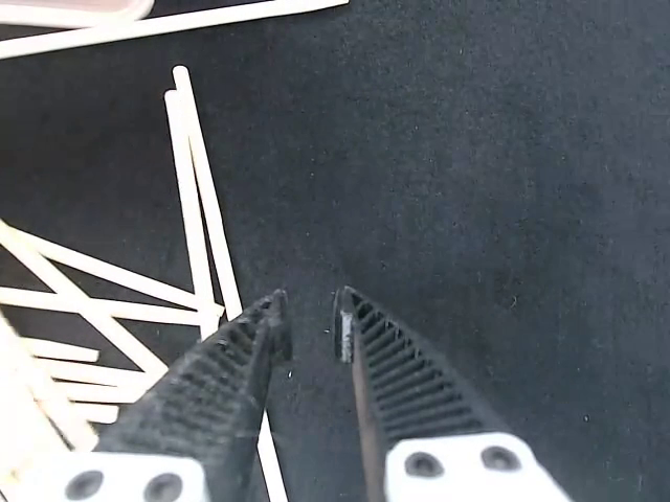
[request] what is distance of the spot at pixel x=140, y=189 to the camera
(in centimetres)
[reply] 18.2
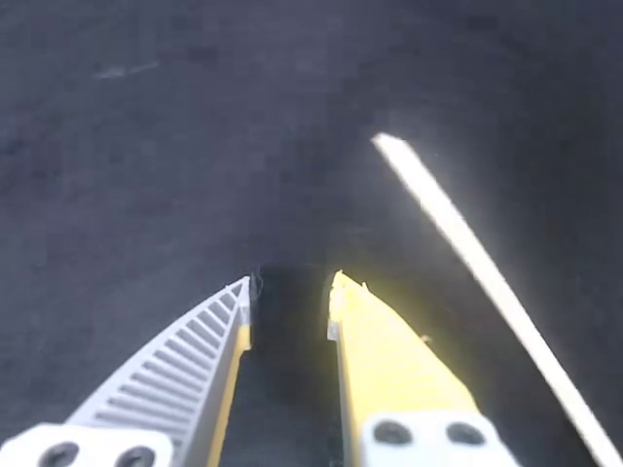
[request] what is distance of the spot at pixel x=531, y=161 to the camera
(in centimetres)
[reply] 12.6
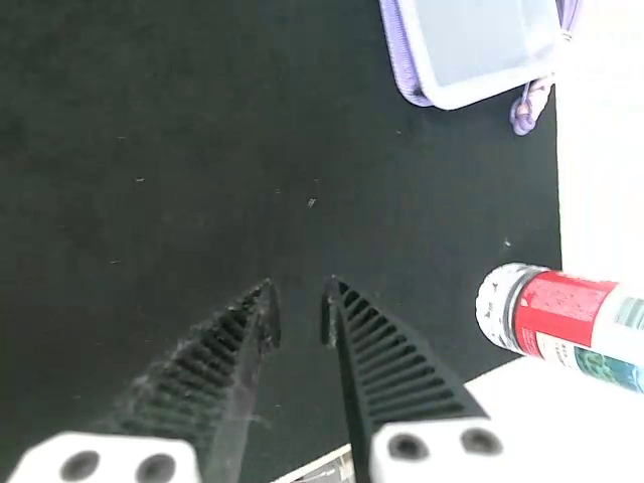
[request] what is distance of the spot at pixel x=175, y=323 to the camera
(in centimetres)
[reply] 23.2
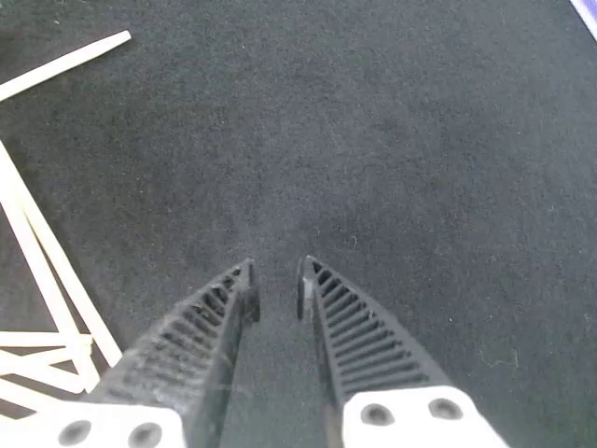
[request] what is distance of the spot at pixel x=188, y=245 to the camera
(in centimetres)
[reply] 18.9
